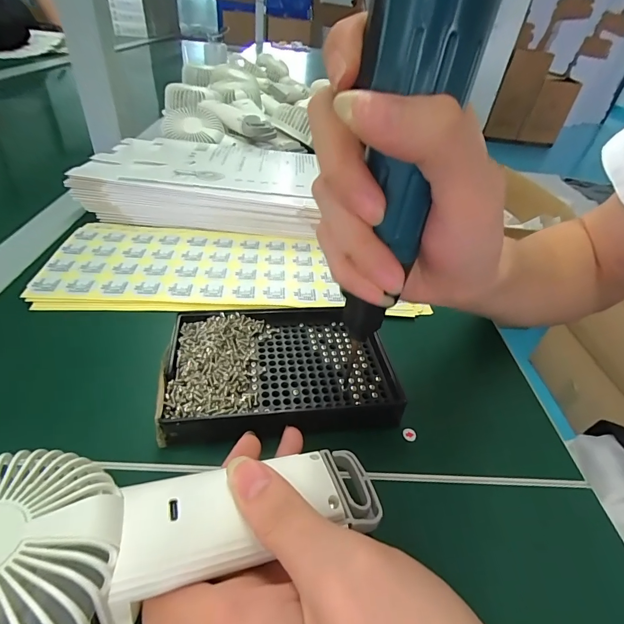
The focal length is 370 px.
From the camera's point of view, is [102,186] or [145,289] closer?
[145,289]

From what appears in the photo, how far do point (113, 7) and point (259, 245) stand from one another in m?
1.88

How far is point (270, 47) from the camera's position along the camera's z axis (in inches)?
76.26

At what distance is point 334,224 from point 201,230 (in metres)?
0.28

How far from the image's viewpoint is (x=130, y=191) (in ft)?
1.22

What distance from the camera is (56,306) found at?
282 mm

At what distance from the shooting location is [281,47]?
186.3cm

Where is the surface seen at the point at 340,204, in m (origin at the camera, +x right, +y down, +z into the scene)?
(0.011, -0.042, 0.148)

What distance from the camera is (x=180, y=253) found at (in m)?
0.35

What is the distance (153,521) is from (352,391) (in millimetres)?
129

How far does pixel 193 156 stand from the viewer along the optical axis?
17.05 inches

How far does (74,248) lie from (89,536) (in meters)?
0.28

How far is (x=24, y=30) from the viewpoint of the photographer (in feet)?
3.62

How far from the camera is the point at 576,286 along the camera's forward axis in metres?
0.29

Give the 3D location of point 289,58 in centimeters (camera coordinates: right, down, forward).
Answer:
(-11.4, -128.0, 189.0)

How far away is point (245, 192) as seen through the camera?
0.38 meters

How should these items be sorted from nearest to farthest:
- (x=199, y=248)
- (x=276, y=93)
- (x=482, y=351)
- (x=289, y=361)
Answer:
(x=289, y=361) → (x=482, y=351) → (x=199, y=248) → (x=276, y=93)

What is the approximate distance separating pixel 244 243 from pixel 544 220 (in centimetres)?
144.7

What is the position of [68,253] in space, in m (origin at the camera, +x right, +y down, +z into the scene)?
(-0.215, -0.052, 0.330)

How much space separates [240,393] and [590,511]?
0.672ft

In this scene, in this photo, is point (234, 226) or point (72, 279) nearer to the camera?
point (72, 279)

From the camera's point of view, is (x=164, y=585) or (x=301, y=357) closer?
(x=164, y=585)

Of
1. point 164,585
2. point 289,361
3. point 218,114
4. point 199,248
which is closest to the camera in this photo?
point 164,585
